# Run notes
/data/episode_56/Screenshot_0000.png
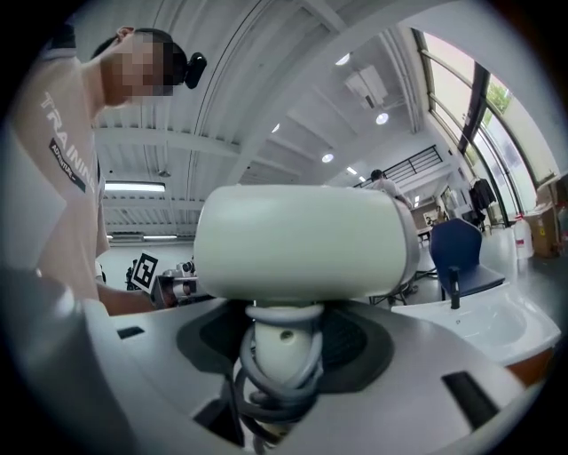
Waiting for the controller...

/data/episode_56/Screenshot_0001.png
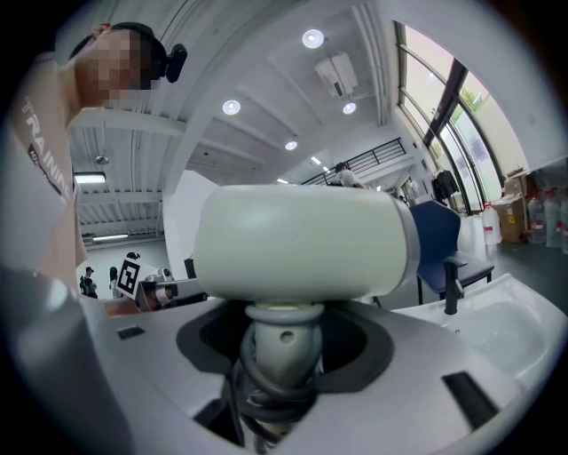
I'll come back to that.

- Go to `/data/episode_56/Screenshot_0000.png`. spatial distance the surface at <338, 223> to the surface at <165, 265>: 573cm
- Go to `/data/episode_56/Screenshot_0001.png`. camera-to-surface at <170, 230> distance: 207cm
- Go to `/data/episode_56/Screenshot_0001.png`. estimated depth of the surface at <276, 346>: 7cm
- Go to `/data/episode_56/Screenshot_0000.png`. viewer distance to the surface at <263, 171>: 710cm
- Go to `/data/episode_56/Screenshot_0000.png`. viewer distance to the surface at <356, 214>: 7cm
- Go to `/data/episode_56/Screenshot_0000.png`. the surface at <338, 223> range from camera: 7cm
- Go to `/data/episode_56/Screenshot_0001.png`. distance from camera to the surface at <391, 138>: 416cm
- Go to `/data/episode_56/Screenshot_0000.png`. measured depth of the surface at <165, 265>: 365cm
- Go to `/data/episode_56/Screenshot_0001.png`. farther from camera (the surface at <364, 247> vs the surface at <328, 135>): the surface at <328, 135>
